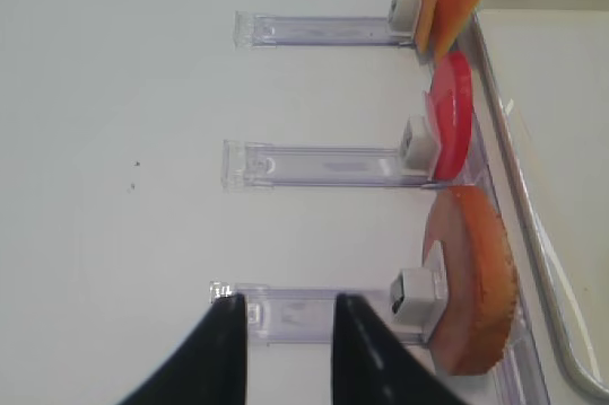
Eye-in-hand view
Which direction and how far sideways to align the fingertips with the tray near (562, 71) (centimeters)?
Lining my fingers up with the tray near (562, 71) takes a sideways move of 20.5 centimeters right.
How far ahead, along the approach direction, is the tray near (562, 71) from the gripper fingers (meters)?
Counting only the direction the gripper points, the tray near (562, 71) is ahead of the jaw tips by 0.309 meters.
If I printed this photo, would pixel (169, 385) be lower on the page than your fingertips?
Yes.
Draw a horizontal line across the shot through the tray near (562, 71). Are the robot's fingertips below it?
Yes.
